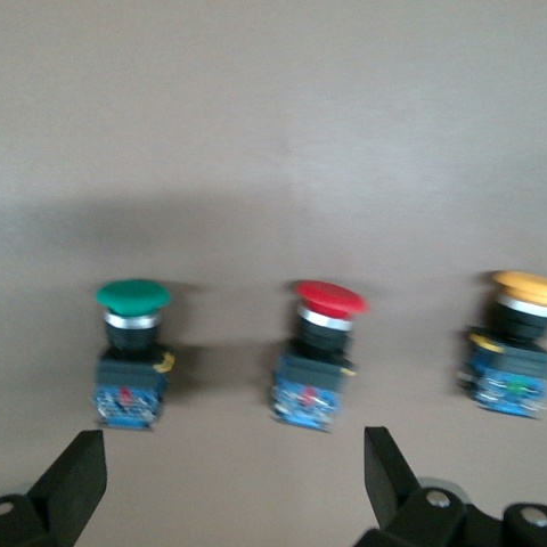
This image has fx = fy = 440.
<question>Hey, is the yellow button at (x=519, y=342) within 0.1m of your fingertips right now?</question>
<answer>No.</answer>
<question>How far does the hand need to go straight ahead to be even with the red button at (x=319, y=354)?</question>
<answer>About 0.077m.</answer>
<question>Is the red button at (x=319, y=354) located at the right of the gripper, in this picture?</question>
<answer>Yes.</answer>
